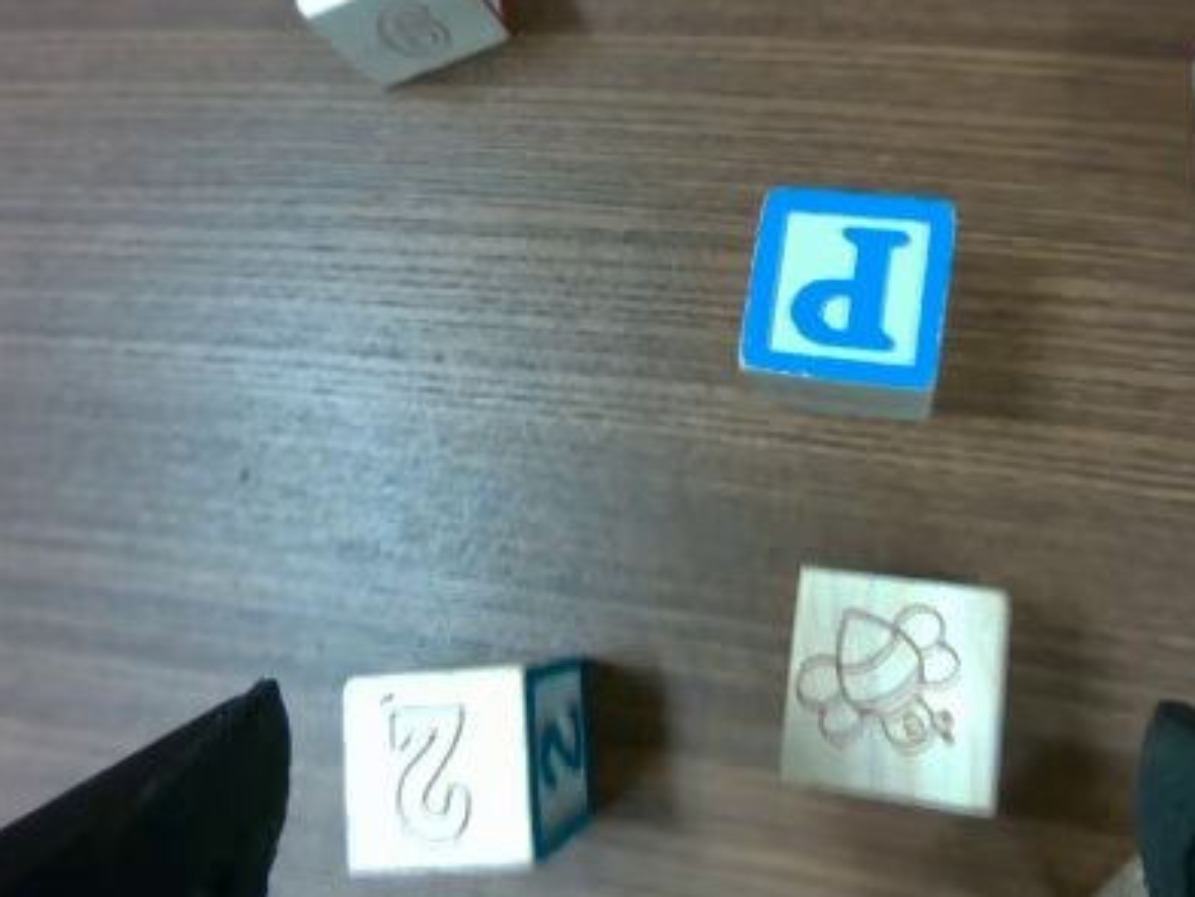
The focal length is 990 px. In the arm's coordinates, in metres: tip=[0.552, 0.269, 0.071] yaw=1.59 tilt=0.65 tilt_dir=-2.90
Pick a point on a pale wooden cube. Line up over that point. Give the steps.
Pale wooden cube: pixel (892, 725)
Spot straight below the gripper: (768, 696)
Error right in the image ≈ 0.018 m
Error up in the image ≈ -0.004 m
Image right, in the arm's axes = (cos(yaw), sin(yaw)) = (cos(1.59), sin(1.59)) = (-0.019, 1.000)
Image up, in the arm's axes = (-sin(yaw), cos(yaw)) = (-1.000, -0.019)
Move = error right × image right + error up × image up = 0.018 × (-0.019, 1.000) + (-0.004) × (-1.000, -0.019) = (0.004, 0.018) m
New position = tip + move = (0.552, 0.269) + (0.004, 0.018) = (0.556, 0.287) m
Distance to move = √(0.004² + 0.018²) = 0.018 m
Lined up already (within 0.02 m)? 0.018 < 0.02, so yes
